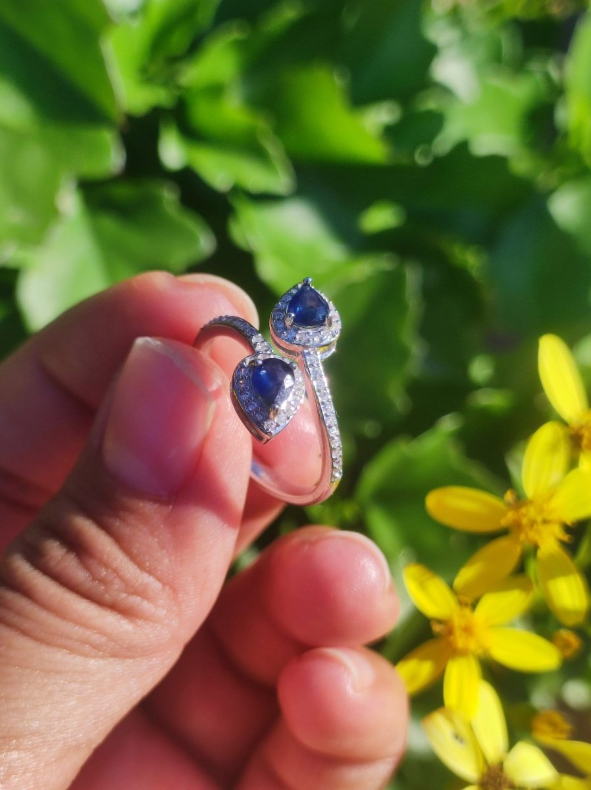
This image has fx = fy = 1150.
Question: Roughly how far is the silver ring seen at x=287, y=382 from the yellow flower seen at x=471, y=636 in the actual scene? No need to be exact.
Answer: 2 in.

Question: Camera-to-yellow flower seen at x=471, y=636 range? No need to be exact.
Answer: 6 in.

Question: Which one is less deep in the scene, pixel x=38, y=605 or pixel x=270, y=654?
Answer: Pixel x=38, y=605.

